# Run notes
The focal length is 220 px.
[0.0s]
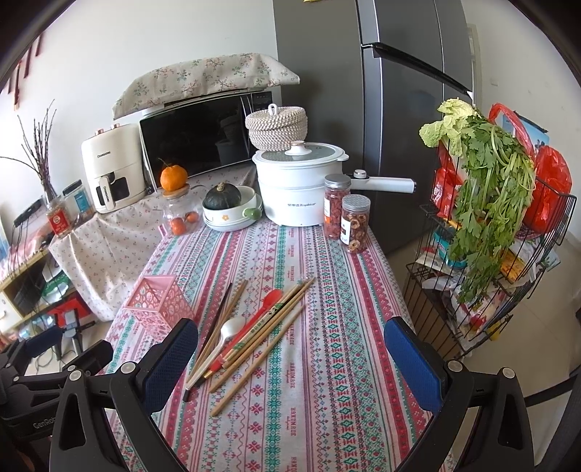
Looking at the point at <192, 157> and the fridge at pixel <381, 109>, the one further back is the point at <192, 157>.
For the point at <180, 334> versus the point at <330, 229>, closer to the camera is the point at <180, 334>.
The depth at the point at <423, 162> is 691 mm.
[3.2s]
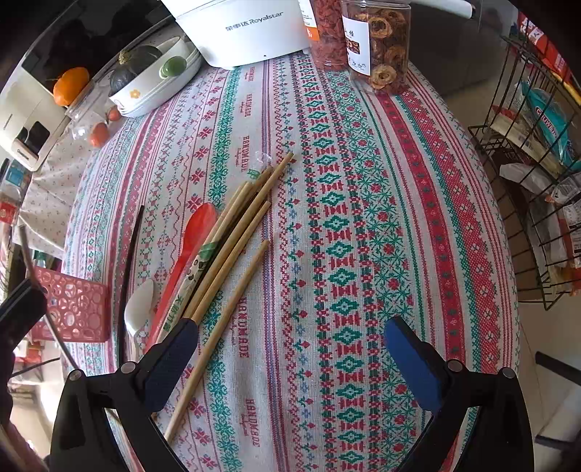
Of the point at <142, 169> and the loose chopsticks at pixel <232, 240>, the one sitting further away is the point at <142, 169>.
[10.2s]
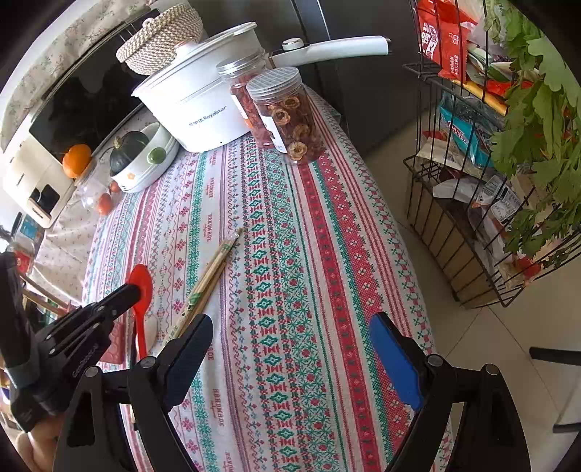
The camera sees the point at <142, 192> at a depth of 373 mm.
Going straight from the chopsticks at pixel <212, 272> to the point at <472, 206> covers 322 mm.
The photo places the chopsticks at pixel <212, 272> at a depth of 232 mm.
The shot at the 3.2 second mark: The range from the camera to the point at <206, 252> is 148 mm.
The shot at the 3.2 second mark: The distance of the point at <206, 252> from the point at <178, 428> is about 155 mm.
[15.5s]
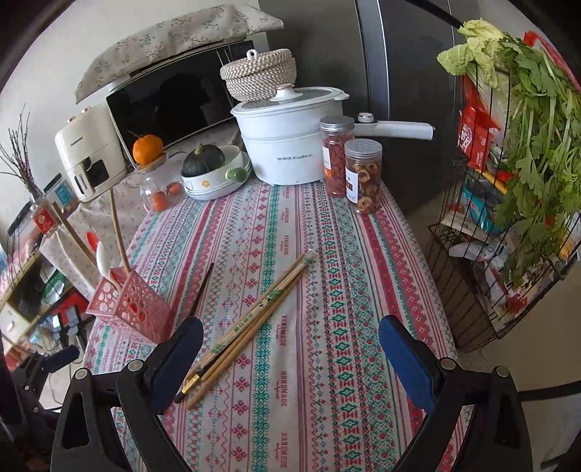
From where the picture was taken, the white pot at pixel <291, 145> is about 363 mm away.
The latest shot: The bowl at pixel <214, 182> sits 425 mm from the camera.
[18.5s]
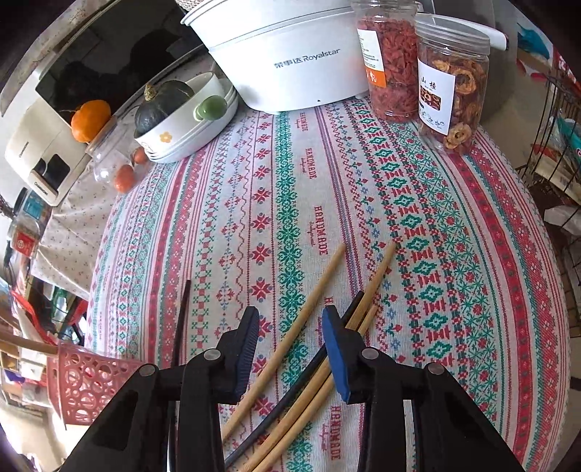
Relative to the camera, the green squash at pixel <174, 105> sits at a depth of 213 mm.
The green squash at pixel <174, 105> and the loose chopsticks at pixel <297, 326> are 296 mm apart.
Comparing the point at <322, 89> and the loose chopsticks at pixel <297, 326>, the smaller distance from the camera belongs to the loose chopsticks at pixel <297, 326>.
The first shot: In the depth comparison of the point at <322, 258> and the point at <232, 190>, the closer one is the point at <322, 258>.
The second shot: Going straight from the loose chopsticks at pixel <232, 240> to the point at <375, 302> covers 102 mm.
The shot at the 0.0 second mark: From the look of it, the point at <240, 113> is 604 mm from the camera.
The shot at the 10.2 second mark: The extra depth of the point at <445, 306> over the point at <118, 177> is 91 mm.
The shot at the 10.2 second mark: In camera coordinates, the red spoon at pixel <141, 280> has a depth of 172 mm.
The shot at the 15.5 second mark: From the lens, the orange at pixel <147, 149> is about 397 mm away.
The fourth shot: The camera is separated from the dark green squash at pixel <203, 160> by 420 mm.
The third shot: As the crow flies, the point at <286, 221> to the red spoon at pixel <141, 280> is 160 mm.
